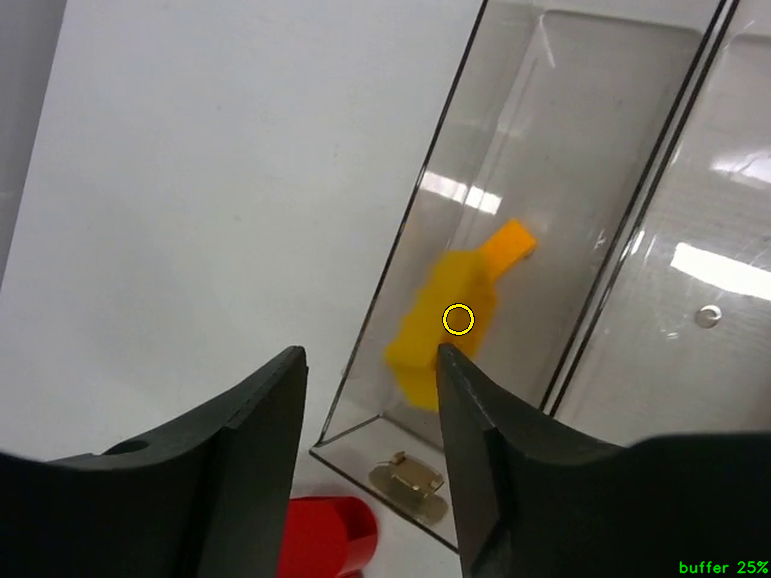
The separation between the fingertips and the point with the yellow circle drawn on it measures 0.06 m.
